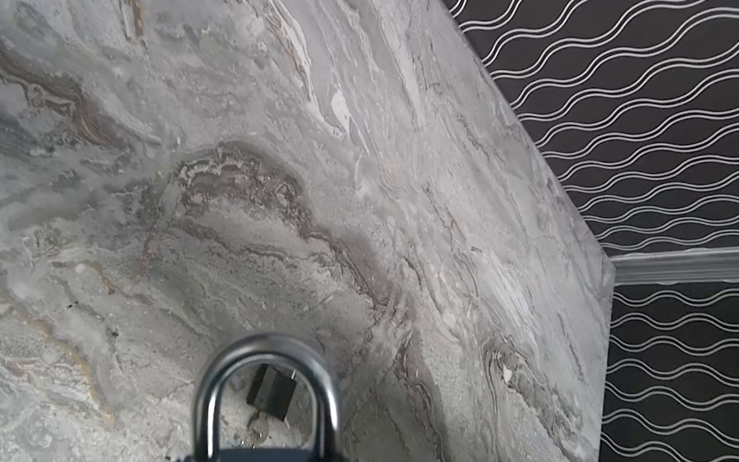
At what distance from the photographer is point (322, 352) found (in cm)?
33.4

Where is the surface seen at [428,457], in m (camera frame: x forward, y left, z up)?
(0.418, -0.052, -0.203)

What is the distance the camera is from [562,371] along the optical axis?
0.662 metres

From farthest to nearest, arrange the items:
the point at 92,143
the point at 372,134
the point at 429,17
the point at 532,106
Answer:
1. the point at 532,106
2. the point at 429,17
3. the point at 372,134
4. the point at 92,143

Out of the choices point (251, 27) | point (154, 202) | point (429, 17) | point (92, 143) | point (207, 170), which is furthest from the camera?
point (429, 17)

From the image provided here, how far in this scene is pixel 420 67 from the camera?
0.484 metres

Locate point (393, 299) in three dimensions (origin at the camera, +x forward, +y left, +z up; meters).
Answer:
(0.406, -0.018, -0.060)

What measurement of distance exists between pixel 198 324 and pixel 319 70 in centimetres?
22.6

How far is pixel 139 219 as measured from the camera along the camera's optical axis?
23.4 centimetres

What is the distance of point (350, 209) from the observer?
14.83 inches

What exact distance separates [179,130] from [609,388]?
82.4 centimetres

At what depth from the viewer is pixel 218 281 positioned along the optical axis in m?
0.269

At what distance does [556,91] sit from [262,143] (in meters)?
0.481

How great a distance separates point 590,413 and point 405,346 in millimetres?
444

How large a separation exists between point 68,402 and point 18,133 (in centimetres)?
13.8

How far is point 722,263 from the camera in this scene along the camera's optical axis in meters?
0.824

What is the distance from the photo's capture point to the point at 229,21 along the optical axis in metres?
0.303

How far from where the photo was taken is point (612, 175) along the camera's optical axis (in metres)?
0.751

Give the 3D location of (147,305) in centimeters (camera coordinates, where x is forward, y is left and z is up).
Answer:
(23.1, 13.4, -4.2)

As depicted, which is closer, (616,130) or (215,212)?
(215,212)

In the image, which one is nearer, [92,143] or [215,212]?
[92,143]

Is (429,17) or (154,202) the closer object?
(154,202)

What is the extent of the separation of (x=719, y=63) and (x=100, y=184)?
2.183ft
